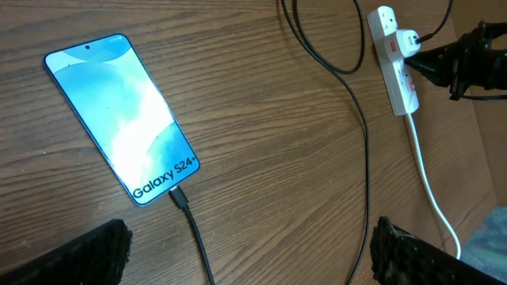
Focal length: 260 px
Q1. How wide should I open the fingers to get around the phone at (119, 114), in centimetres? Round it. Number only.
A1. 8

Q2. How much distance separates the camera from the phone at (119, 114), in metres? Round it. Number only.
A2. 0.24

